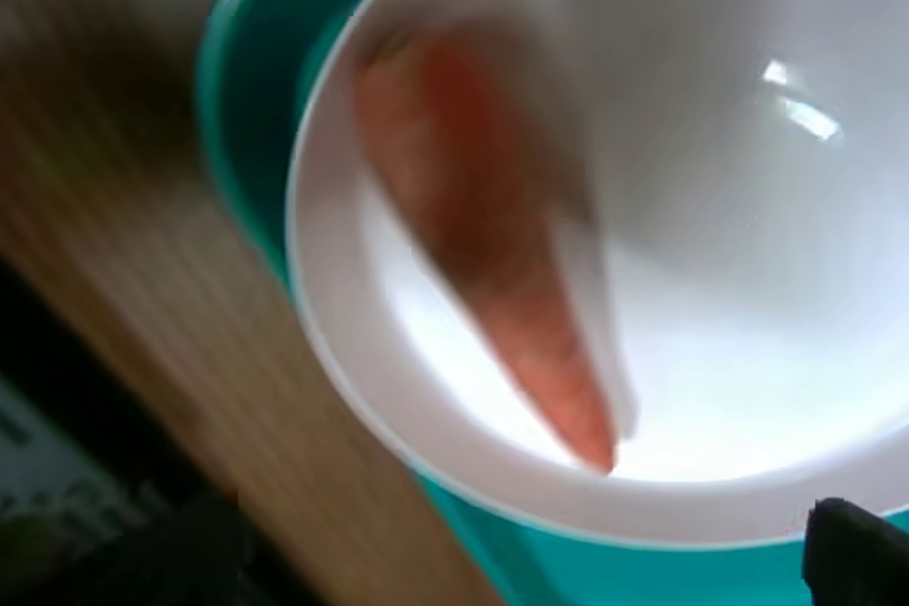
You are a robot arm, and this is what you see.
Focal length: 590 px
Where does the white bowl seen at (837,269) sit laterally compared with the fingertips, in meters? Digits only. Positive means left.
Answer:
-0.077
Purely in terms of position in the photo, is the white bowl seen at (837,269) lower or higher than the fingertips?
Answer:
higher
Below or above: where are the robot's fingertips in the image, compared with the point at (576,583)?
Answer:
above
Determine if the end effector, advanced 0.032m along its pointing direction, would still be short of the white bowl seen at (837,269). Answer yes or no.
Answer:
yes
